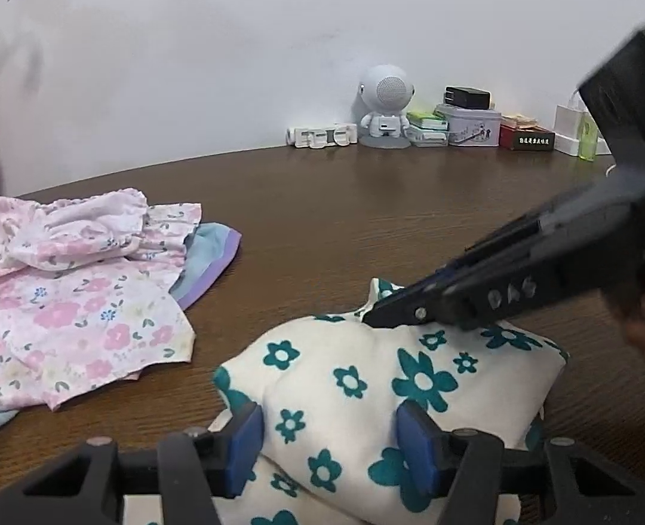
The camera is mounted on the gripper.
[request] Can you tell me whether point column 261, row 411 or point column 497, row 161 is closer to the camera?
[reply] Point column 261, row 411.
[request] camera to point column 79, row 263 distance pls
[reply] 28.4 cm.
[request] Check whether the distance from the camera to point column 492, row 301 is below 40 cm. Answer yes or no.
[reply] Yes.
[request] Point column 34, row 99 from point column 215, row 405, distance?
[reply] 62.8 cm.
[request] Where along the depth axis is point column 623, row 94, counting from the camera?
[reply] 13.3 cm.
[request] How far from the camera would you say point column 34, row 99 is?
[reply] 56.4 cm.
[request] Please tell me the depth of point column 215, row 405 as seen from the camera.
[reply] 22.2 cm.
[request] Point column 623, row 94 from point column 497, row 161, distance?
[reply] 54.5 cm.
